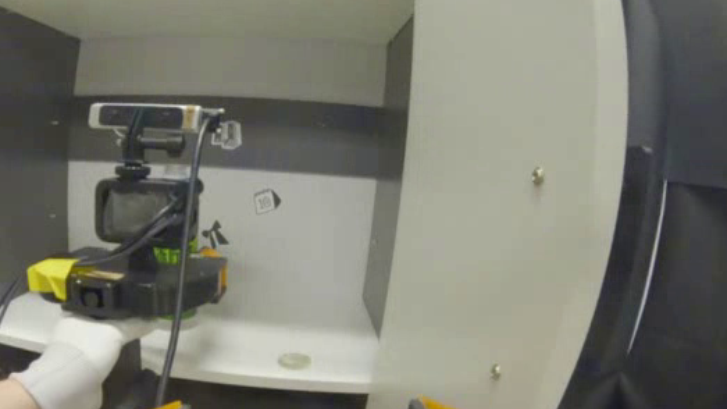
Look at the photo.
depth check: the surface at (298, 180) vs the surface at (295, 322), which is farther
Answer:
surface at (298, 180)
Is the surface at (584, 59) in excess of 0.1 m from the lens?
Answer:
yes
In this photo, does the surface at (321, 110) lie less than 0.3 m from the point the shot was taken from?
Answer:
no
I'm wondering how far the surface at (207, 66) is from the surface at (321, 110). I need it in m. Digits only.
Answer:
0.179
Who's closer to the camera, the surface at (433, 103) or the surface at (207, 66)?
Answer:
surface at (433, 103)
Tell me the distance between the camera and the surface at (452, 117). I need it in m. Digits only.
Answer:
0.286
